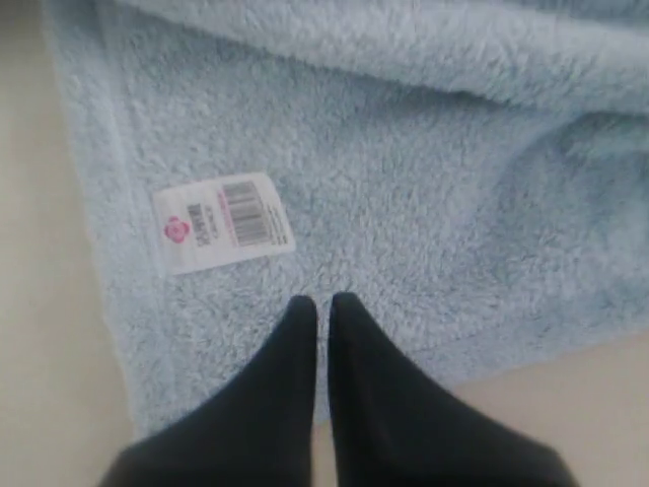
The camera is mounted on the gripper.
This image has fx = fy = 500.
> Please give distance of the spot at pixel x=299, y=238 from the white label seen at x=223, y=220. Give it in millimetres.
28 millimetres.
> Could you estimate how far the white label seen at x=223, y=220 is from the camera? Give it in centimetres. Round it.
18 centimetres.
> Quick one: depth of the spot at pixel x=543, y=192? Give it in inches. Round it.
7 inches.
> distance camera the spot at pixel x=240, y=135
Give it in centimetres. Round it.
18 centimetres.
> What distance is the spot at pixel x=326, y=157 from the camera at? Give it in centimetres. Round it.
18 centimetres.
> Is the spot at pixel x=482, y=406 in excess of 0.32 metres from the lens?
No.
